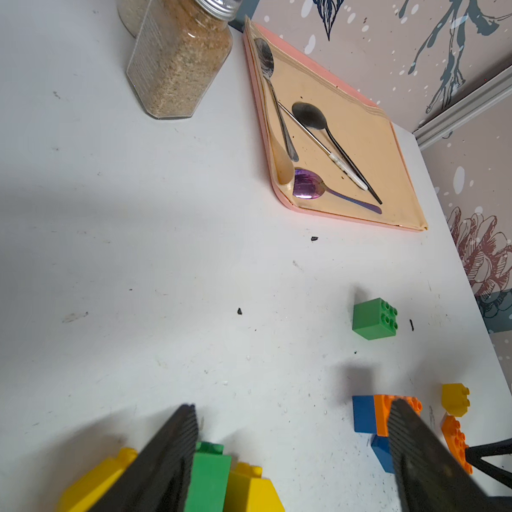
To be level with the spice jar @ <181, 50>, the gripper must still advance 7.2 inches.
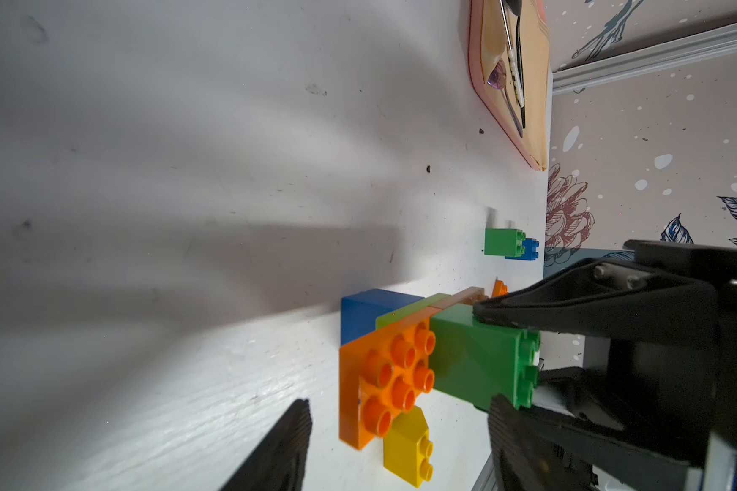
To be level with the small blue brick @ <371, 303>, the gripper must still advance 2.6 inches.
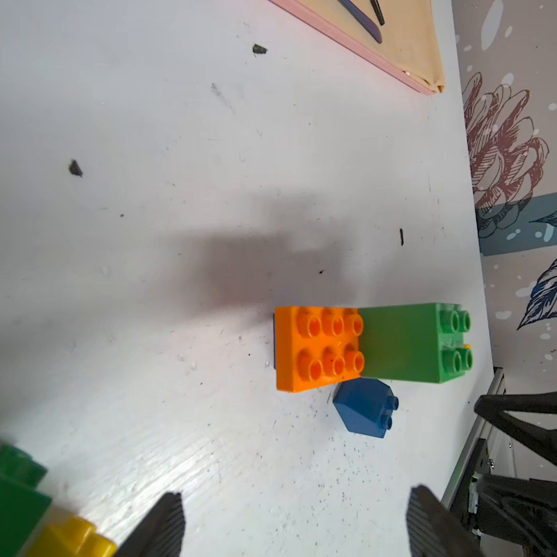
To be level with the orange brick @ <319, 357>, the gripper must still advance 2.3 inches.
